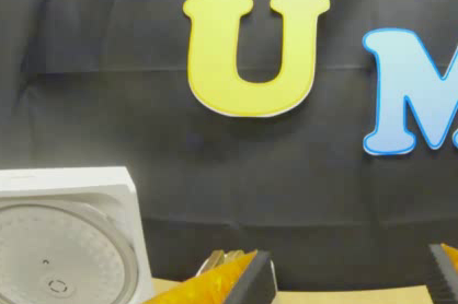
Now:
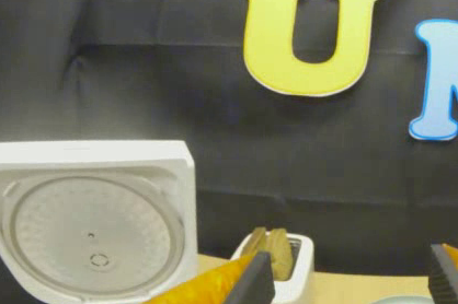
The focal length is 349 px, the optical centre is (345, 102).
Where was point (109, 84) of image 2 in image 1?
[60, 112]
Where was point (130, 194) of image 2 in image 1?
[78, 221]
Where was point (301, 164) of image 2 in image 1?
[256, 185]
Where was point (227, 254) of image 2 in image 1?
[186, 276]
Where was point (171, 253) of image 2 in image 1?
[126, 278]
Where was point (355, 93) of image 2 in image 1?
[304, 111]
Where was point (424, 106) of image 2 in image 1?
[377, 120]
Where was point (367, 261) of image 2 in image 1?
[331, 279]
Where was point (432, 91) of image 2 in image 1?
[384, 103]
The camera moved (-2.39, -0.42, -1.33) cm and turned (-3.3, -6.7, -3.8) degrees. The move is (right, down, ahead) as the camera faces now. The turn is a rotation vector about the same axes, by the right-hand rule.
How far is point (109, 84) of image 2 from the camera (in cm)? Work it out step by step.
In image 1: (60, 112)
Lens distortion: too large to triangulate
Depth ~ 83.4 cm
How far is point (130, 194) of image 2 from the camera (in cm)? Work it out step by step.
In image 1: (78, 221)
Lens distortion: too large to triangulate
Depth ~ 31.9 cm
